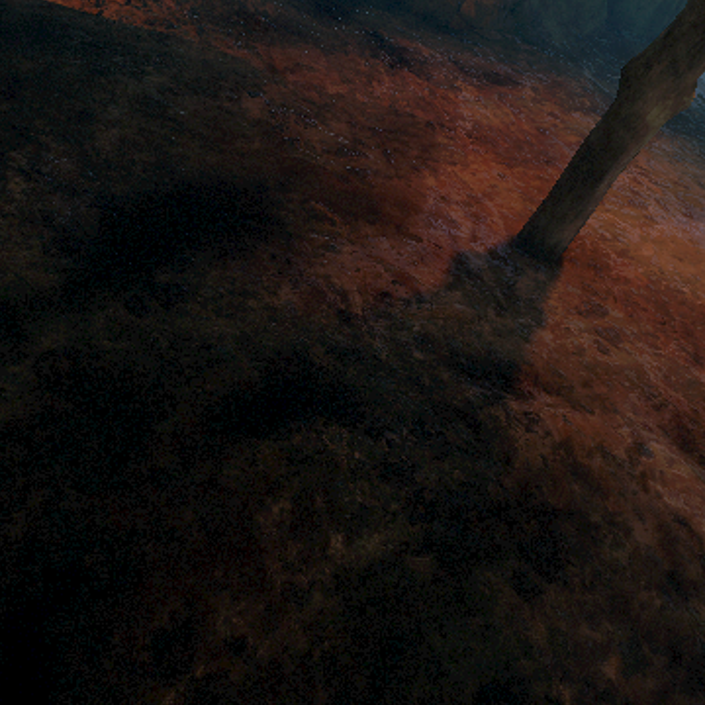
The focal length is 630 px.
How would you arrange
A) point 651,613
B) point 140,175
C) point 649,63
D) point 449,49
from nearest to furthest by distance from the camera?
point 651,613, point 140,175, point 649,63, point 449,49

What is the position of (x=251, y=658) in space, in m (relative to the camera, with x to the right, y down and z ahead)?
(-0.33, 0.97, 2.06)

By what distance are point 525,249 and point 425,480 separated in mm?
2675

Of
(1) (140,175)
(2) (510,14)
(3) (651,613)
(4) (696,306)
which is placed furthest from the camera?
(2) (510,14)

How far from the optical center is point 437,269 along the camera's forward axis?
14.3ft

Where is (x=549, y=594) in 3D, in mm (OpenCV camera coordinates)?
(792, 984, 2761)

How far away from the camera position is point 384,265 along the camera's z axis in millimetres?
4127

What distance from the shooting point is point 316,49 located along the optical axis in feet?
20.1

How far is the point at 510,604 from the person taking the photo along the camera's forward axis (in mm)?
2632

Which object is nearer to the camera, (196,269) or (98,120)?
(196,269)

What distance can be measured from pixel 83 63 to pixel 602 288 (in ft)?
13.8

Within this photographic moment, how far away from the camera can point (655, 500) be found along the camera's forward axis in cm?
348

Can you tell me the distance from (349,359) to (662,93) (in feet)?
8.66

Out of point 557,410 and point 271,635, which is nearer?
point 271,635

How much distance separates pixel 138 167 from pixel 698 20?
345 centimetres

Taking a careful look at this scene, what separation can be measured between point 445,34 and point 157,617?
26.4 feet

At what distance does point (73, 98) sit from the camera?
3.88 m

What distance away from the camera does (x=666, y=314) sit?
200 inches

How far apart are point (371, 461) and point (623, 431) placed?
1.76 m

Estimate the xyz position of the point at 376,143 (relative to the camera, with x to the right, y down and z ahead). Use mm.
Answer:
(190, -1772, 5226)

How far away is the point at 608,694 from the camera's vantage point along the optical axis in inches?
101

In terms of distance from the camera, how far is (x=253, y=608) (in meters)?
2.16
